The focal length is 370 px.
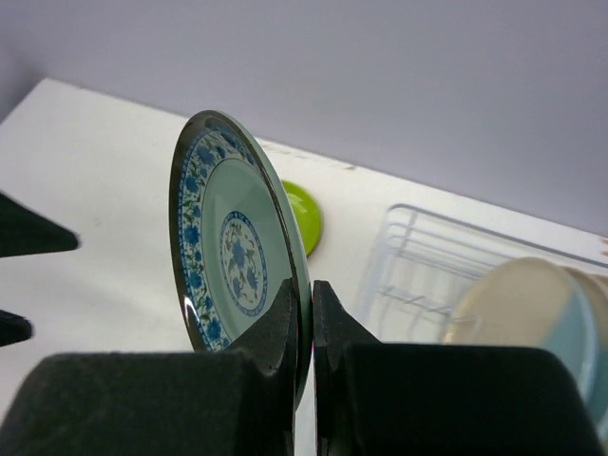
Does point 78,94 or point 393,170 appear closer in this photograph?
point 393,170

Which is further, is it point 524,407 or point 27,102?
point 27,102

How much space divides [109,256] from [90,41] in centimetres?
34.9

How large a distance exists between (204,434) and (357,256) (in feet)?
1.71

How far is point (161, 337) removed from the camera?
1.664 feet

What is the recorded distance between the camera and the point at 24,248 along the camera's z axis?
271 millimetres

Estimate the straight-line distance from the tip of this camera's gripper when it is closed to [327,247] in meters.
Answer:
0.40

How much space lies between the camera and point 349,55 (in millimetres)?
441

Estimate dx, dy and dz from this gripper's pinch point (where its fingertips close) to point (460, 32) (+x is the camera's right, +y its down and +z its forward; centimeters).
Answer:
(15.3, -22.1, 22.1)

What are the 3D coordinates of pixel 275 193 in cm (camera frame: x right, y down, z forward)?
(-1.1, -1.2, 12.5)

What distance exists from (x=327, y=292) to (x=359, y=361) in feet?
0.30

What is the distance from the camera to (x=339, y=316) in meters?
0.10

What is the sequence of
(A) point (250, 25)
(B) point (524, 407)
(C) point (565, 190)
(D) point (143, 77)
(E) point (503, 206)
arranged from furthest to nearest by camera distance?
(D) point (143, 77) → (E) point (503, 206) → (C) point (565, 190) → (A) point (250, 25) → (B) point (524, 407)

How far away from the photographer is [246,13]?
0.44m

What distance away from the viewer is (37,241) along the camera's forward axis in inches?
10.69

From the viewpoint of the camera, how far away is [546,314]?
34.0cm

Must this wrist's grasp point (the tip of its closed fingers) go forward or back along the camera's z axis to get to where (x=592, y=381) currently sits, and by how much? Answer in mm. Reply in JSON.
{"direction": "forward", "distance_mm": 131}

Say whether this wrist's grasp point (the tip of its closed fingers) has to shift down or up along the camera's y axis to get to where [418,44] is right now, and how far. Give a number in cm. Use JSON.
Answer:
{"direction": "up", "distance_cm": 22.3}

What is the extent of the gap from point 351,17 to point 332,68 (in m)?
0.07

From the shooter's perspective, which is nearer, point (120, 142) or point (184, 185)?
point (184, 185)

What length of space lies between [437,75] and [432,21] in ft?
0.21

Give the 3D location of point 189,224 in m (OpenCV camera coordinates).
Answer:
(-0.073, -0.004, 0.227)

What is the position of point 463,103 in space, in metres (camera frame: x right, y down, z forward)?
(0.182, -0.150, 0.437)

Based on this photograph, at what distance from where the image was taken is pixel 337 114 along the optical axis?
530mm

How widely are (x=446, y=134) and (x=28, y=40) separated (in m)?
0.73

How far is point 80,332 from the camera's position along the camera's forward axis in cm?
51.6

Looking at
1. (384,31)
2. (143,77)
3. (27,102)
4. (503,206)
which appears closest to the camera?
(384,31)
